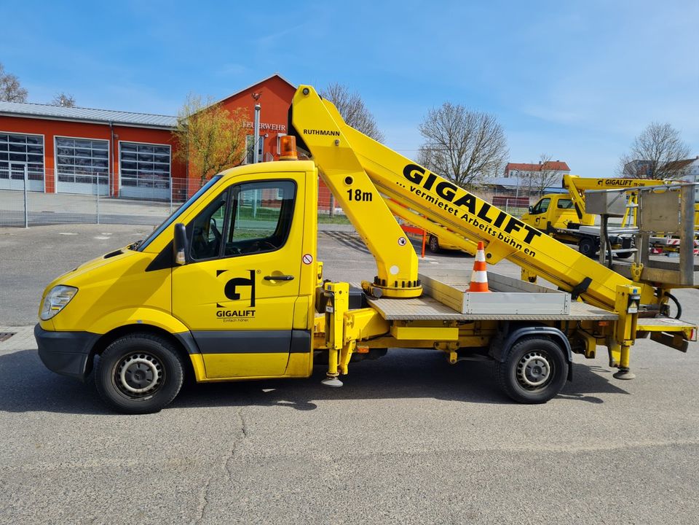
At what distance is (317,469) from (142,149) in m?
35.7

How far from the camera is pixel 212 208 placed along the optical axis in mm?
4727

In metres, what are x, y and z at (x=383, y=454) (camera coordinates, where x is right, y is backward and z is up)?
(0.26, -4.06, -1.48)

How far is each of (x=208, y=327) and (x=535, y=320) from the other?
3143mm

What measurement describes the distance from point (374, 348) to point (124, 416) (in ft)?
7.85

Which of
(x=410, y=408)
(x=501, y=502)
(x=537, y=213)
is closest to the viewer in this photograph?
(x=501, y=502)

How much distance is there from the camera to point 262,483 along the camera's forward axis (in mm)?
3582

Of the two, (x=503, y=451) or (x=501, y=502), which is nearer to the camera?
(x=501, y=502)

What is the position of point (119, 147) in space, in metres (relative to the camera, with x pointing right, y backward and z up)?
(-15.31, -35.12, 7.64)

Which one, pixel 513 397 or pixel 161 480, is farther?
pixel 513 397

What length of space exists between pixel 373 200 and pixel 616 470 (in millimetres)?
3157

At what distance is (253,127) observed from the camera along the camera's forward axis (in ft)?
112

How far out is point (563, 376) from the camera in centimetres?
529

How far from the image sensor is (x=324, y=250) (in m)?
18.5

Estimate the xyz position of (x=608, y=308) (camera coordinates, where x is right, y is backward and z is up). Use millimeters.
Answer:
(2905, -5914, -511)

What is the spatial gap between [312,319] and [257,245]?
85 cm

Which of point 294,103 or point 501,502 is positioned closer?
point 501,502

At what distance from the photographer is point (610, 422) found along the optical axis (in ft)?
16.1

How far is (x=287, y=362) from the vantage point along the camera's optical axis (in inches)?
191

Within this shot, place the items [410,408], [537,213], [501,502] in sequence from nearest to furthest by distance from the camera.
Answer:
[501,502] → [410,408] → [537,213]

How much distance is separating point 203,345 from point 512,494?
2.79m

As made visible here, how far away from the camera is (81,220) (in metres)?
21.6

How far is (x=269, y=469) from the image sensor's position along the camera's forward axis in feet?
12.4
